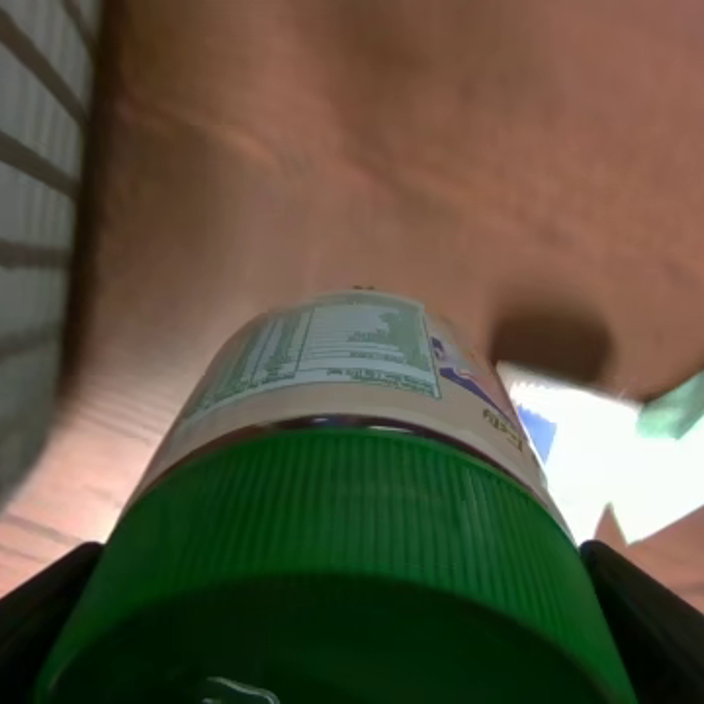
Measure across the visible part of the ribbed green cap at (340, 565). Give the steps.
Physical size ≈ 5.5 cm
Edges: (101, 564), (580, 567)
Apparent size = √((580 − 101)² + (567 − 564)²) = 479 px
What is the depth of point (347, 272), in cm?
38.2
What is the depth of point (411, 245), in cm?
38.2
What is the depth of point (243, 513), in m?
0.067
